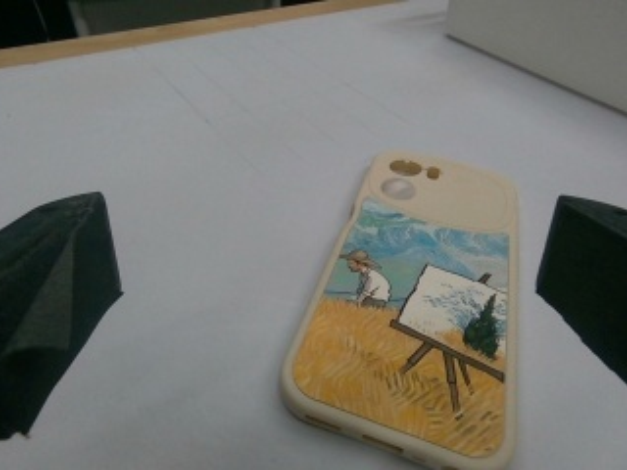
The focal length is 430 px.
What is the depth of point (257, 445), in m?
0.142
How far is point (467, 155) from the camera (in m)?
0.278
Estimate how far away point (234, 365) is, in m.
0.163
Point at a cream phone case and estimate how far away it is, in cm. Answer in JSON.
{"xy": [398, 371], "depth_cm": 15.1}
